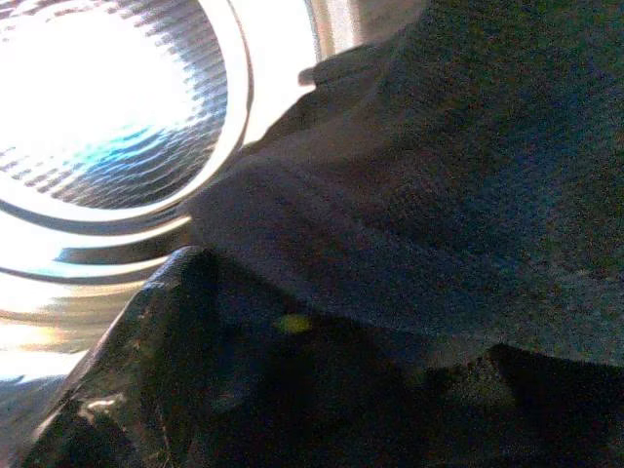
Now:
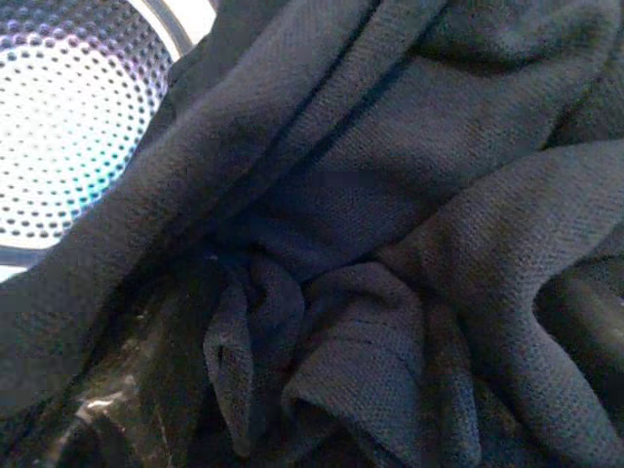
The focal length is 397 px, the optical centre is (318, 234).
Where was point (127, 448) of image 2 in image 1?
on the gripper
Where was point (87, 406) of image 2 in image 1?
on the gripper
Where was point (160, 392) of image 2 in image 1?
on the gripper
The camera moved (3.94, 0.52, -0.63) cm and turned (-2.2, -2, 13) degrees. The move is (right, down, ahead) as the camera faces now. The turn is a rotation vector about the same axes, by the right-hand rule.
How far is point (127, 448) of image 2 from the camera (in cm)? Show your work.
In image 1: it moves with the camera, so can't triangulate
Depth ≈ 5.4 cm
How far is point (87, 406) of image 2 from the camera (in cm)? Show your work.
In image 1: it moves with the camera, so can't triangulate
Depth ≈ 5.2 cm
